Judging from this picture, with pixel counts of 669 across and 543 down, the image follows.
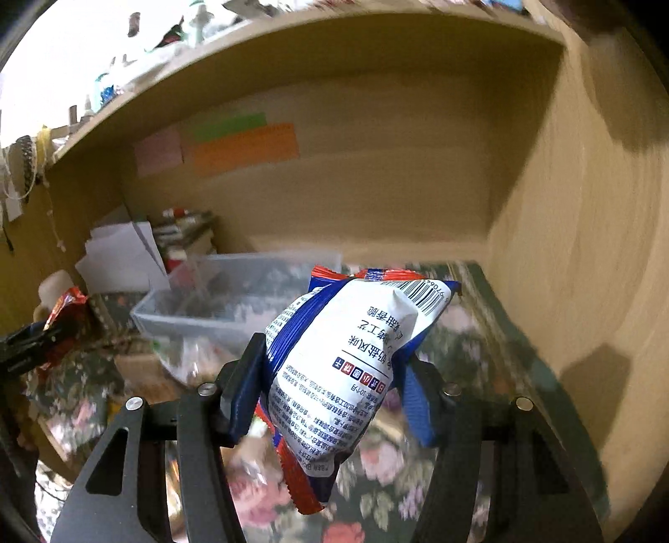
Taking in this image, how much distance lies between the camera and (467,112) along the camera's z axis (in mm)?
291

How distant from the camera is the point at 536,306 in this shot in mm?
225

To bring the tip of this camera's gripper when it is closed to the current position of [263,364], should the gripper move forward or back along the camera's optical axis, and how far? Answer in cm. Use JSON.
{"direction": "back", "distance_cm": 3.1}

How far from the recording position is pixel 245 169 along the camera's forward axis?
0.407 m

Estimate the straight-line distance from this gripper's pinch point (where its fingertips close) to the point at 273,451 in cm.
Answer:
10.2

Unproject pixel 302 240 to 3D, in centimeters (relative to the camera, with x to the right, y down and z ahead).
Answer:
(-4.6, -6.5, 46.0)

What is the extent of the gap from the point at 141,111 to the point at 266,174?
0.240 m

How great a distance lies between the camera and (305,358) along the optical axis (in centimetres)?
9.1

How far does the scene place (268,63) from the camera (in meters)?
0.213

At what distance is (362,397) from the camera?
3.27 inches

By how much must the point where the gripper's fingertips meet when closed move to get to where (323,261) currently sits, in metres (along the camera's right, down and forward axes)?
(-0.008, -0.058, 0.225)

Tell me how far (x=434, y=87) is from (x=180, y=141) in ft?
1.495

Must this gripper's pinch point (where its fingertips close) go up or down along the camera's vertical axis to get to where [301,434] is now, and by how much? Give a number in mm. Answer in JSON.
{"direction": "down", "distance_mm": 19}

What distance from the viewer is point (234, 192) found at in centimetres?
43.2

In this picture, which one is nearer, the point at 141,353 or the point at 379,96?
the point at 141,353

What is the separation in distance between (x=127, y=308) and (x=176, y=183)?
263 millimetres

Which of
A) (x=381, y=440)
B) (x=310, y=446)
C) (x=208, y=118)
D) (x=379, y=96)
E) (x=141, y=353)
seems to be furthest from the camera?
(x=208, y=118)

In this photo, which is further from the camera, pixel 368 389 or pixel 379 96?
pixel 379 96

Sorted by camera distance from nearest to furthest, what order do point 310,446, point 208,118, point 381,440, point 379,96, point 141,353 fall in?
point 310,446 → point 381,440 → point 141,353 → point 379,96 → point 208,118

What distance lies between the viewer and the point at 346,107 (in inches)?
12.94

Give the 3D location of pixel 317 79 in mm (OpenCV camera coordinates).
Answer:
(-16, -301, 309)

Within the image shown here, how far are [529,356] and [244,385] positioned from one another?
301mm

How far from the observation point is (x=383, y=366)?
88 millimetres

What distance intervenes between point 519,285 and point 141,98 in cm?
51.6

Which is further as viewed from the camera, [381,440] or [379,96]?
[379,96]

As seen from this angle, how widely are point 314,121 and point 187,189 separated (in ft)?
0.932

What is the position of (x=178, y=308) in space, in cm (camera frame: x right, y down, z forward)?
(-22.5, 4.7, 34.0)
